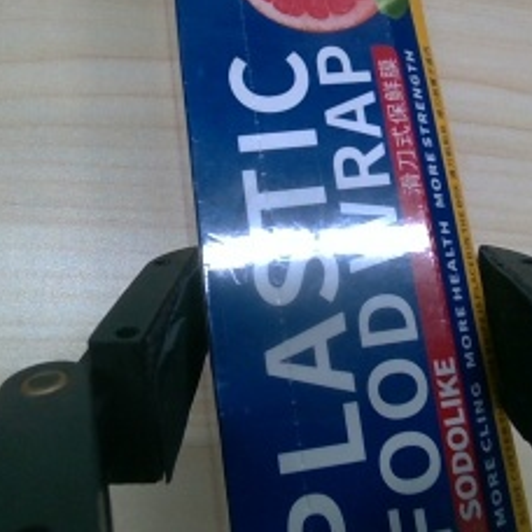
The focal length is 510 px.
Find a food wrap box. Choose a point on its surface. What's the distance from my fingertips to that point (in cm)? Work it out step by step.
Where the fingertips would meet: pixel (335, 285), depth ~ 11.4 cm
Food wrap box: pixel (365, 432), depth ~ 7.9 cm
Ahead = object depth - fingertip depth = 7.9 - 11.4 = -3.5 cm
Right of the fingertips ~ 0.2 cm
Down from the fingertips ~ 2.1 cm
Total distance = sqrt(ahead**2 + right**2 + down**2) = sqrt((-3.5)**2 + 0.2**2 + 2.1**2) = 4.1 cm
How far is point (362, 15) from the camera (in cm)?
9.6
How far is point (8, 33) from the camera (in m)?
0.14
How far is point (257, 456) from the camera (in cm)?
7.7
